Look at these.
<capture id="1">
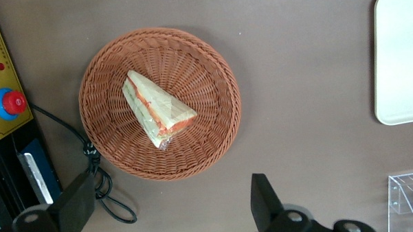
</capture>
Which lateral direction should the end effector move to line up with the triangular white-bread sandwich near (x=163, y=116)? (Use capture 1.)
left
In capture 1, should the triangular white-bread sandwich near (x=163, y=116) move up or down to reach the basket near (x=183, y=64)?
up
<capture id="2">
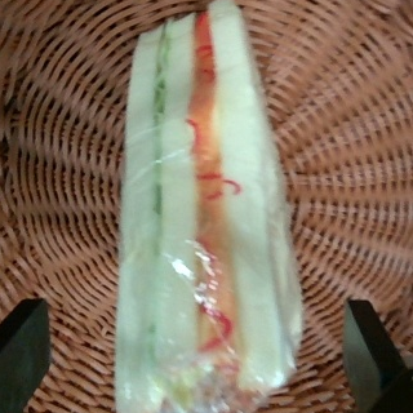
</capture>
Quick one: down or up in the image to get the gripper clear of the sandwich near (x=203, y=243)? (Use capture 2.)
down
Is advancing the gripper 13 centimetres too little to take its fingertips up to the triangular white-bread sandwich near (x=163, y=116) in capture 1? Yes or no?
yes
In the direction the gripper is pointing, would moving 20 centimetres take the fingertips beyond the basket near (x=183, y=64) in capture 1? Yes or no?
no
